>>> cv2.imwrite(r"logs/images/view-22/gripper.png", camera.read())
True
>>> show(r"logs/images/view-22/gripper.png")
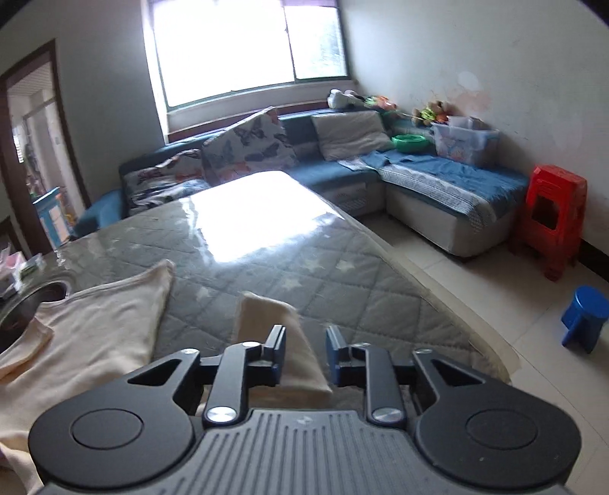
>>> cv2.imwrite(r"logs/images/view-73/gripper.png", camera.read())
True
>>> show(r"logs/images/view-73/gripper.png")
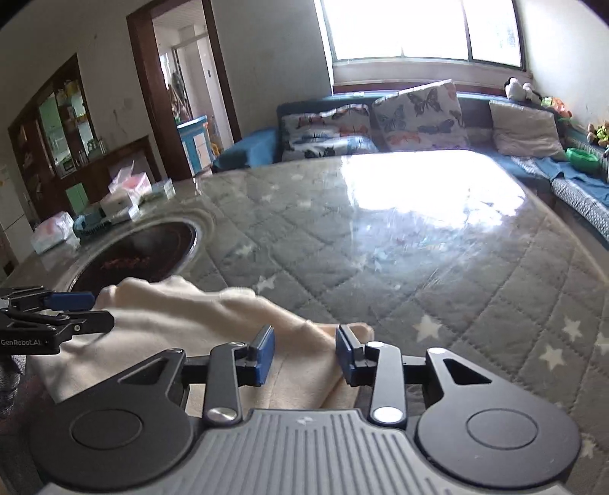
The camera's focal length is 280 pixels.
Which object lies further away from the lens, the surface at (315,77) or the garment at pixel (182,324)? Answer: The surface at (315,77).
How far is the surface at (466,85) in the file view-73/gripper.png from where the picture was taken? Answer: ~1.80 meters.
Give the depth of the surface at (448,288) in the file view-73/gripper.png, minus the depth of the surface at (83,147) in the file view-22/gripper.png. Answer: -1.35 meters.
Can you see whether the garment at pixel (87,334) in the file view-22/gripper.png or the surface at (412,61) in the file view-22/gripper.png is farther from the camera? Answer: The surface at (412,61) in the file view-22/gripper.png.
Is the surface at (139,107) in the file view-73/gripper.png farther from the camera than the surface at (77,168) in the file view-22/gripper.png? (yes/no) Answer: Yes.
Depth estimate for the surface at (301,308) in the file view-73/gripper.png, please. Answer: ~0.22 meters.
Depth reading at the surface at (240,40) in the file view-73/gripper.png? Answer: ~1.60 meters.
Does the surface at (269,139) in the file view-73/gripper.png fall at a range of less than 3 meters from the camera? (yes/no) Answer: Yes.
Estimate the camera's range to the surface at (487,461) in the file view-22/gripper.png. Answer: ~0.04 meters.
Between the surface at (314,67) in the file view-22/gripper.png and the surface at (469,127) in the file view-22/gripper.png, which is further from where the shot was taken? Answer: The surface at (314,67) in the file view-22/gripper.png.
